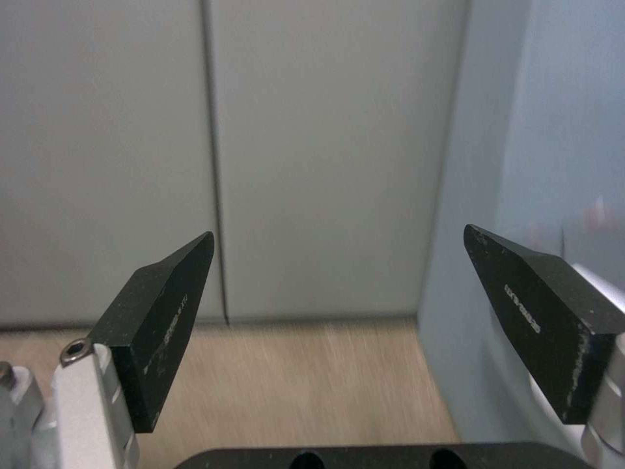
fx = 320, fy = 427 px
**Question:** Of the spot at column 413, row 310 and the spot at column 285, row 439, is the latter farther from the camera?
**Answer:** No.

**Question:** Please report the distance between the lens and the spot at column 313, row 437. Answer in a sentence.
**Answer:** The scene depth at the spot at column 313, row 437 is 47.5 cm.

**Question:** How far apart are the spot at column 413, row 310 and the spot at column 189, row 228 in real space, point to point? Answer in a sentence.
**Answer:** As the crow flies, the spot at column 413, row 310 to the spot at column 189, row 228 is 39.5 cm.

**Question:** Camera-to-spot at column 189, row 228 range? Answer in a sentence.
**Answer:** Seen from the camera, the spot at column 189, row 228 lies at a depth of 46.7 cm.

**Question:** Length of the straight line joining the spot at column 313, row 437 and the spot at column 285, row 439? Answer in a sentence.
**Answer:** The direct distance between the spot at column 313, row 437 and the spot at column 285, row 439 works out to 4.3 cm.

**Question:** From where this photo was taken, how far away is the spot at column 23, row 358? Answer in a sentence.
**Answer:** The camera's distance to the spot at column 23, row 358 comes out to 51.1 cm.

